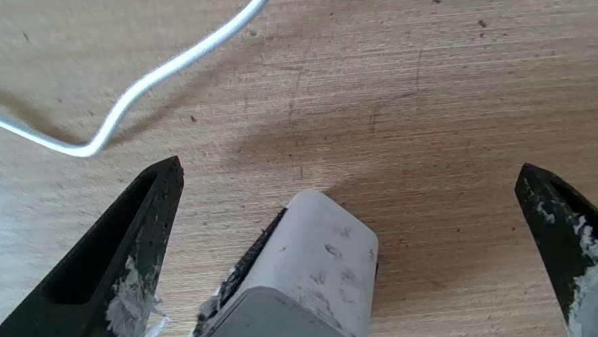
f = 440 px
The estimated depth of the spot at 287,85 from the camera is 5 inches.
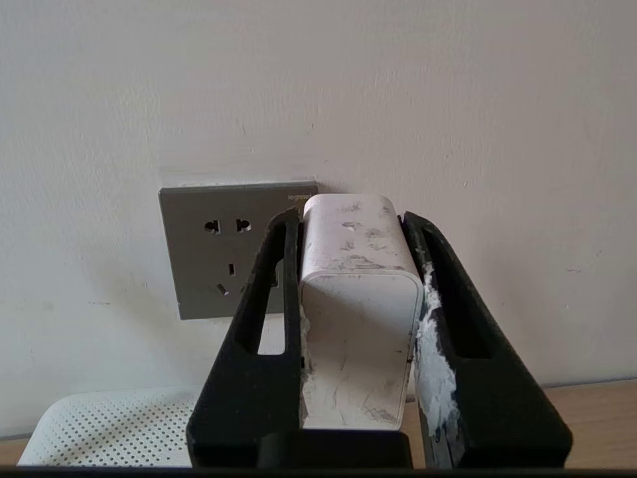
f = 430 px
The estimated depth of the router located at 109,424 from the camera is 11 inches.
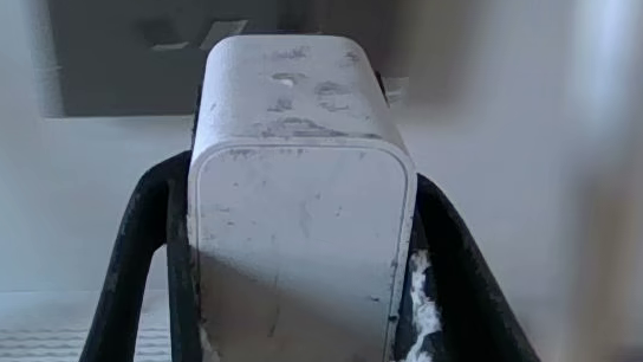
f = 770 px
The estimated depth of the spot at 492,175 from the camera is 9 inches.
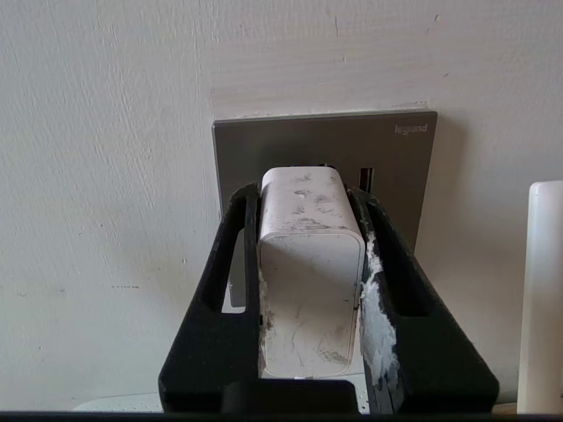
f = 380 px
The estimated depth of the dark grey wall socket located at 400,153 from the camera is 6 inches.
